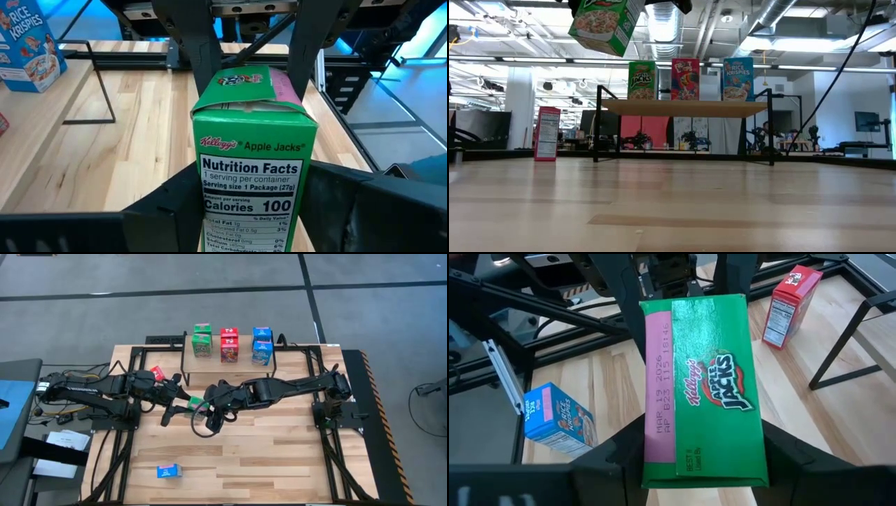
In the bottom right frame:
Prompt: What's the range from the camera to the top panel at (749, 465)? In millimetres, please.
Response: about 73 millimetres

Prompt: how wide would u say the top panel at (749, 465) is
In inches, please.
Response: about 1.1 inches

